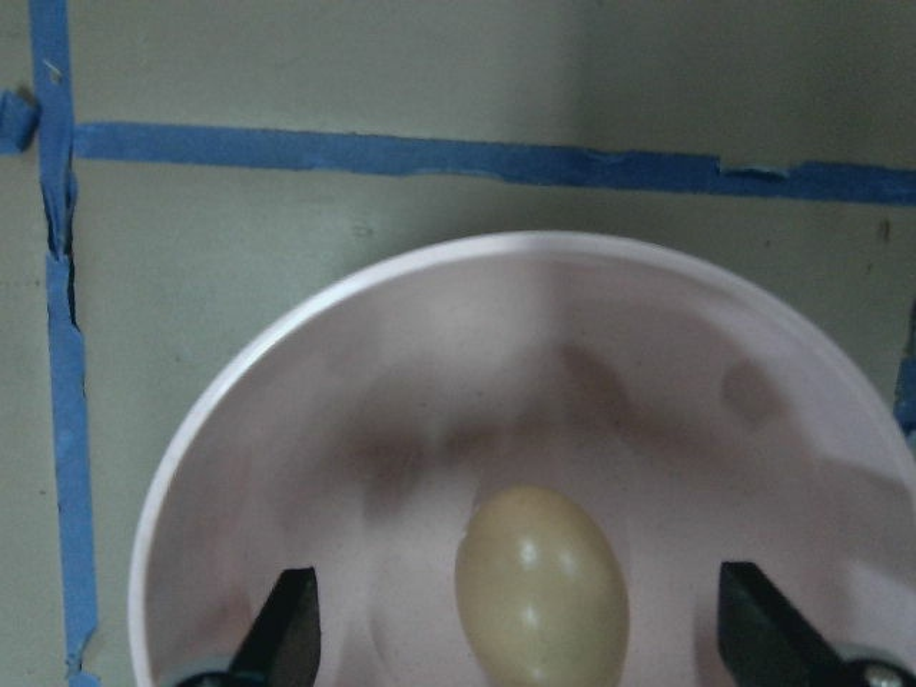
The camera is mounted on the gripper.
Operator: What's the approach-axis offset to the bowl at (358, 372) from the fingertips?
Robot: Around 0.7 centimetres to go.
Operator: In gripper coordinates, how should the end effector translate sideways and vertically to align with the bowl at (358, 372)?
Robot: Move 3.8 centimetres left and 5.0 centimetres up.
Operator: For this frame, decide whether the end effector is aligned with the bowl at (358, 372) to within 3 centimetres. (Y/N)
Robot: N
